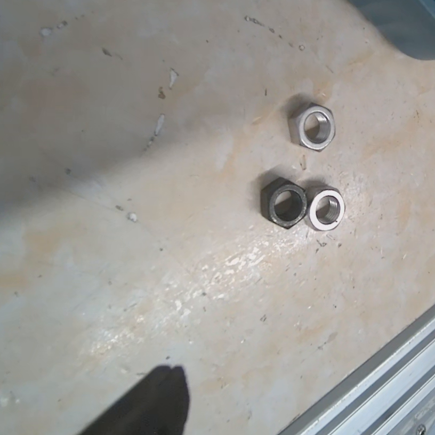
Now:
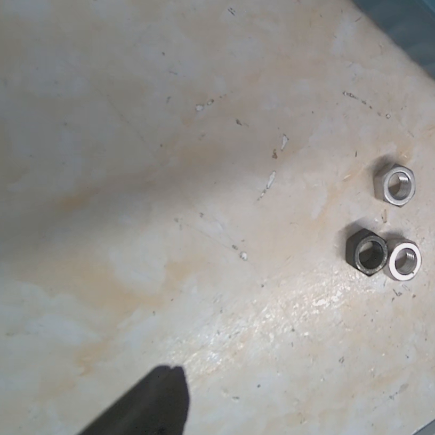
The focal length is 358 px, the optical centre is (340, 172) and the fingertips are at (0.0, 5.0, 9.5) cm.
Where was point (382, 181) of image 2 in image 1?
[298, 124]
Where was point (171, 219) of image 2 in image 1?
[25, 179]
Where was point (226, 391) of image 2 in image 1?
[127, 368]
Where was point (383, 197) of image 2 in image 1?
[299, 141]
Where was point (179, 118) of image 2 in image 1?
[17, 46]
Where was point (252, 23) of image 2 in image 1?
out of view
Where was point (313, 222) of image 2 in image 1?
[218, 172]
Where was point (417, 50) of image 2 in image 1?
out of view
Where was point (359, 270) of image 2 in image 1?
[276, 223]
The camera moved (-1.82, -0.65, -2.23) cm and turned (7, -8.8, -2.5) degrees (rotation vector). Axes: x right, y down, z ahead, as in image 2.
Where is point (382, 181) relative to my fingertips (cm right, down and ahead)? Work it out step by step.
Same point in image 1: (298, 124)
Lens distortion: small
Corrected for the turn = (298, 124) rotated by (-7, 8.8, 2.5) degrees = (355, 168)
Disparity in x = 355 - 382 = -27 px
Pixels from centre = 355 - 340 = 15 px
Depth = (focal length * move right - pixels from centre * move ahead) / disparity = (358 * (-1.82) - 15 * (-2.23)) / (-27) = (-651.56 - (-33.45)) / (-27) = -618.11 / (-27) = 22.9 cm
Right of the camera = (x - centre x) * depth / focal length = (382 - 340) * 22.9 / 358 = 2.7 cm
Down from the camera = (y - centre y) * depth / focal length = (181 - 172) * 22.9 / 358 = 0.6 cm
Offset = (right, down, depth) - fingertips = (2.7, 0.6, 22.9) - (0.0, 5.0, 9.5) = (2.7, -4.4, 13.4) cm
If I closed now, would that point be between the fingertips? no
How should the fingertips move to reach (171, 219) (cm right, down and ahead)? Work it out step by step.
Same point in image 1: (25, 179)
Lens distortion: small
Corrected for the turn = (25, 179) rotated by (-7, 8.8, 2.5) degrees = (109, 209)
Disparity in x = 109 - 171 = -62 px
Pixels from centre = 109 - 340 = -231 px
Depth = (focal length * move right - pixels from centre * move ahead) / disparity = (358 * (-1.82) - (-231) * (-2.23)) / (-62) = (-651.56 - 515.13) / (-62) = -1166.69 / (-62) = 18.8 cm
Right of the camera ~ -8.9 cm
Down from the camera ~ 2.3 cm
Offset = (right, down, depth) - fingertips = (-8.9, 2.3, 18.8) - (0.0, 5.0, 9.5) = (-8.9, -2.7, 9.3) cm
If I closed now, would that point be between the fingertips? no
